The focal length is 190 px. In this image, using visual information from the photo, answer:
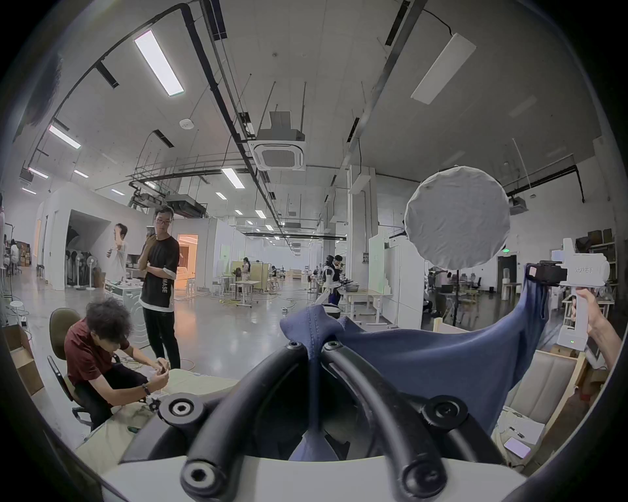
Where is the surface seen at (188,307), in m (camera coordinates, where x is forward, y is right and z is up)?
(4.210, -3.428, -1.520)

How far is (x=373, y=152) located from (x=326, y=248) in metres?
4.125

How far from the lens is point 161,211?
128.1 cm

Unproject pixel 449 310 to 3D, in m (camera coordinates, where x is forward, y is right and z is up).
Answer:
(3.567, 3.232, -1.419)

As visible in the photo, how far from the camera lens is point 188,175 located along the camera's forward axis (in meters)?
4.224

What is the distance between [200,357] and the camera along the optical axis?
1929mm

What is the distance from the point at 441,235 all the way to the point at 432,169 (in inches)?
269.37

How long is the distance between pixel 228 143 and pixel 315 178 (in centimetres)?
373.5

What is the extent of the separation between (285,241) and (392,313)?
17.189 ft

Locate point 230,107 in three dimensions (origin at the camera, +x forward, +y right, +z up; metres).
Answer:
(3.360, -2.067, 3.552)

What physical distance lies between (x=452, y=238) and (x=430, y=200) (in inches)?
13.55

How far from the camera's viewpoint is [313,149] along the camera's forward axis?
571.0cm

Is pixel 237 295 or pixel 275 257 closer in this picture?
pixel 237 295

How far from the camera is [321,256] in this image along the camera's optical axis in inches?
298.53

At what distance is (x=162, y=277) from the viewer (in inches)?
49.76

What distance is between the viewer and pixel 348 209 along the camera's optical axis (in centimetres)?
685.3

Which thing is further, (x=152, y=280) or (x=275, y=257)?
(x=275, y=257)

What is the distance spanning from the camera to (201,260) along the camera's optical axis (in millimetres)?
6396

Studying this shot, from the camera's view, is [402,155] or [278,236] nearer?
[402,155]

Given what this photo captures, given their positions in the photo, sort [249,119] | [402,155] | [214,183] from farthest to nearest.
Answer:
[214,183]
[402,155]
[249,119]

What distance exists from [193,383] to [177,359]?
2.544 feet

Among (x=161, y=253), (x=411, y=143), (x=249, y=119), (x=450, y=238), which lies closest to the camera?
(x=450, y=238)

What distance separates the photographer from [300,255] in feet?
25.464
